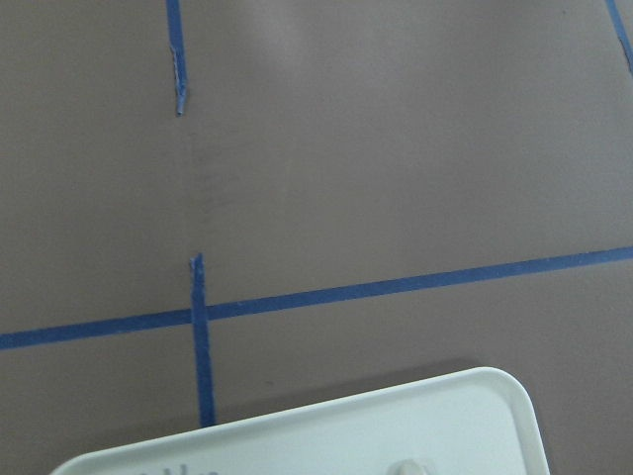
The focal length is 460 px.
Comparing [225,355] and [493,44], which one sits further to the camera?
[493,44]

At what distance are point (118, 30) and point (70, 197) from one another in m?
0.134

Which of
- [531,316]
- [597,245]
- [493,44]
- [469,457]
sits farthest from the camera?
[493,44]

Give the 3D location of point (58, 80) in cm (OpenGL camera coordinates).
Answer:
(-18.3, 11.3, -32.5)

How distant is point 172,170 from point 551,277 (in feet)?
0.947

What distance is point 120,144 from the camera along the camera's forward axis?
0.320m

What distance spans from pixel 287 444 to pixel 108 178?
211 mm

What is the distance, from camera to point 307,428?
0.291m

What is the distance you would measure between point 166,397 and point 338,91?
0.821ft

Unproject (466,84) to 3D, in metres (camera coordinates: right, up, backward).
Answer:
(0.123, 0.128, -0.378)

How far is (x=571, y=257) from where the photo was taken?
35.3 centimetres

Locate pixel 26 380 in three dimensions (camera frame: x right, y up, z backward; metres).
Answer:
(-0.174, -0.084, -0.274)

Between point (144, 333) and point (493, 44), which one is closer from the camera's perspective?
point (144, 333)

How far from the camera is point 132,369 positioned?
0.935ft

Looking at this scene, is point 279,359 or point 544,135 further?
point 544,135

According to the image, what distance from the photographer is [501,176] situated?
0.361 meters

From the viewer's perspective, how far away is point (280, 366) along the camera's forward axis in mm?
299

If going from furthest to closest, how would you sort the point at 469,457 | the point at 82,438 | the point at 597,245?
the point at 597,245
the point at 469,457
the point at 82,438

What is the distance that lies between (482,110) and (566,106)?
78 millimetres

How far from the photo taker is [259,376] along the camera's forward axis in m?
0.296

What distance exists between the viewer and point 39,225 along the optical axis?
298 millimetres

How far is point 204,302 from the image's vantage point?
0.991 feet

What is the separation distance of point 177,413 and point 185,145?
17.9 centimetres
